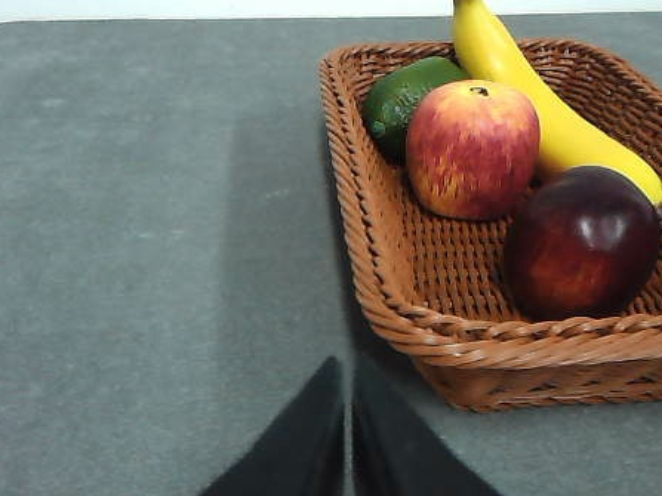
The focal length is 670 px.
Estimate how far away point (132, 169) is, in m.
0.43
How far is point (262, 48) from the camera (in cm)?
63.0
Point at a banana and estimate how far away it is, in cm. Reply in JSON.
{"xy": [487, 51], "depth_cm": 41.1}
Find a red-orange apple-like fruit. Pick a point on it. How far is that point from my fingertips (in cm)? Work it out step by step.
Where the fingertips would meet: at (354, 375), depth ≈ 12.3 cm
Red-orange apple-like fruit: at (474, 132), depth ≈ 32.8 cm
Forward = object depth - fingertip depth = 32.8 - 12.3 = 20.5 cm
Right of the fingertips ≈ 6.0 cm
Down from the fingertips ≈ -7.0 cm
Distance = sqrt(forward^2 + right^2 + down^2) = sqrt(20.5^2 + 6.0^2 + (-7.0)^2) = 22.5 cm
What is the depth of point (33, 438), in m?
0.26
